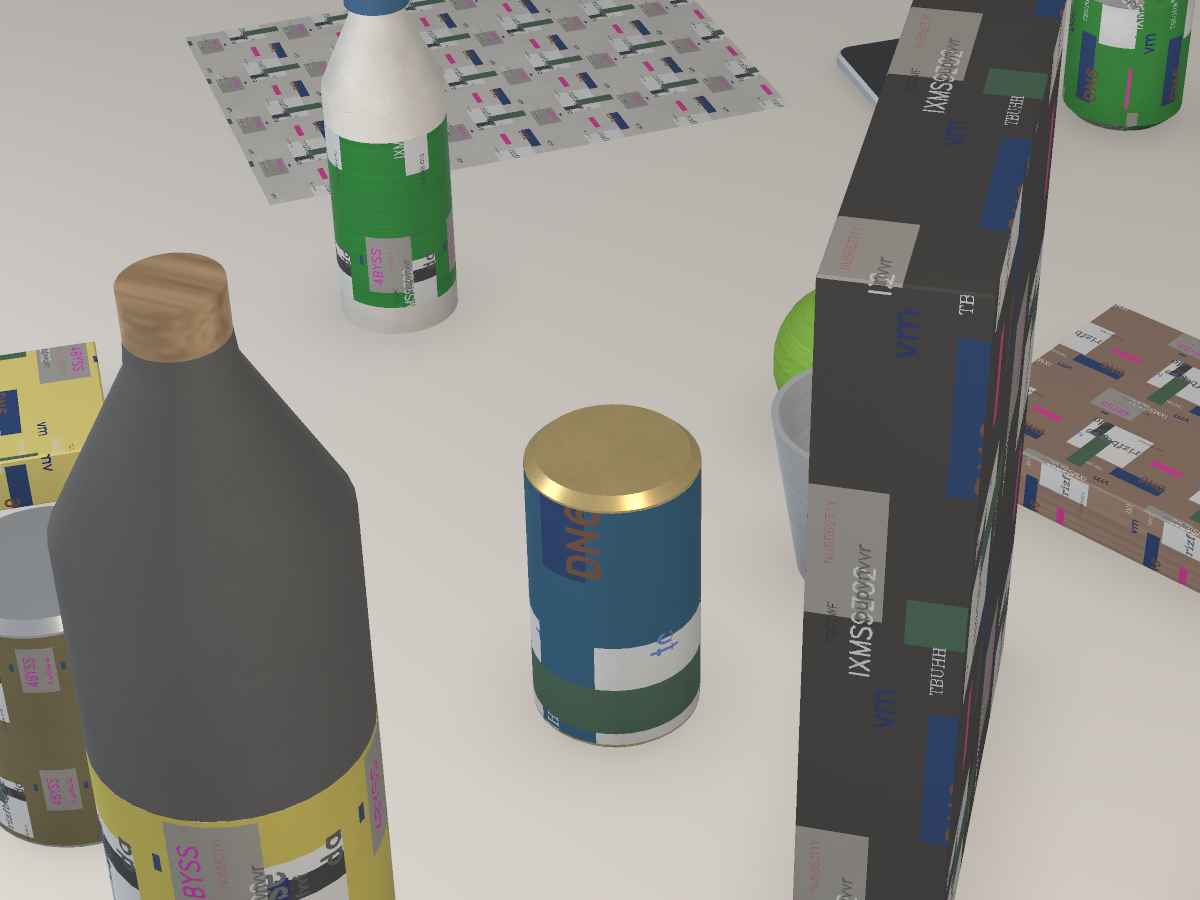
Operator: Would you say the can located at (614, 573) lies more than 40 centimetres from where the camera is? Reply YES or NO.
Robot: YES
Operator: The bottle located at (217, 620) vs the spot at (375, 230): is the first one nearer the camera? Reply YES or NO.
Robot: YES
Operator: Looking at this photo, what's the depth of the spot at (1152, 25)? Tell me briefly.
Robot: The depth of the spot at (1152, 25) is 132.3 centimetres.
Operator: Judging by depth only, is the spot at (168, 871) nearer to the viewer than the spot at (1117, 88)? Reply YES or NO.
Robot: YES
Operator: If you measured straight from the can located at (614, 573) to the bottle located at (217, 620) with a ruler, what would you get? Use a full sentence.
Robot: The 3D distance between the can located at (614, 573) and the bottle located at (217, 620) comes to 26.1 centimetres.
